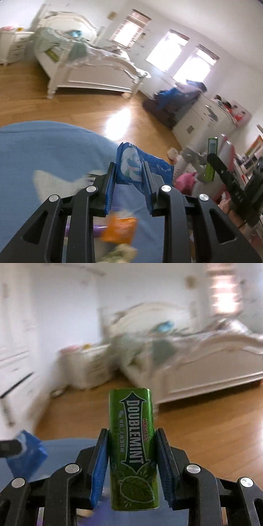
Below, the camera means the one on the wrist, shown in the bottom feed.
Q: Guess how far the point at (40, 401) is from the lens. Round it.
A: 200 cm.
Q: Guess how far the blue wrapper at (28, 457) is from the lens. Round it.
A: 17 cm.
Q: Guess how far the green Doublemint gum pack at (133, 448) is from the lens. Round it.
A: 11 cm.
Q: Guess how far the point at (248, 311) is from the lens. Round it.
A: 282 cm.
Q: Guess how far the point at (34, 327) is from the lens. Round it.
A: 201 cm.
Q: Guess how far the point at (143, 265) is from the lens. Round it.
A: 295 cm.
